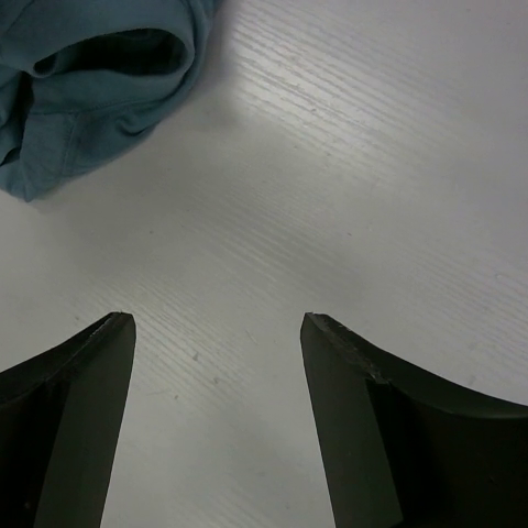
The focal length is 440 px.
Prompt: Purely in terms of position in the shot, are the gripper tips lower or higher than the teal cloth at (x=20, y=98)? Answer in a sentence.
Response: In the shot, the gripper tips appear lower than the teal cloth at (x=20, y=98).

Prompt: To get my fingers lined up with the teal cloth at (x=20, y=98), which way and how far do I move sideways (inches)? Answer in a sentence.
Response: Lining my fingers up with the teal cloth takes a sideways move of 4.7 inches to the left.

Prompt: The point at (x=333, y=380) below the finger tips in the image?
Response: Yes.

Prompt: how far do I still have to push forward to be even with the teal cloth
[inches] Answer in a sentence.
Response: Along where the gripper points, the separation between its tips and the teal cloth is 6.4 inches.

